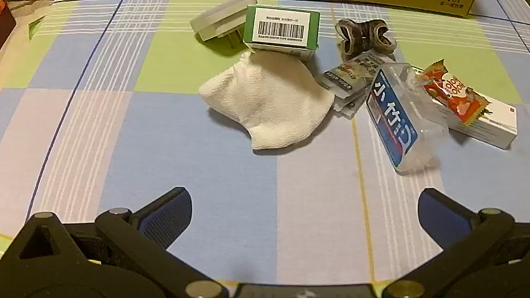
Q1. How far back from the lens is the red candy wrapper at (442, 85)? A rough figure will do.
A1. Roughly 31 cm.

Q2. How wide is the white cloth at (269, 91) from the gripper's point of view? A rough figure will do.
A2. I'd estimate 9 cm.

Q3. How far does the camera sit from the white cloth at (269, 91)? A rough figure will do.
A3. Close to 28 cm.

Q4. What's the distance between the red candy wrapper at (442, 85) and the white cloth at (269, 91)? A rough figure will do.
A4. Straight line: 16 cm.

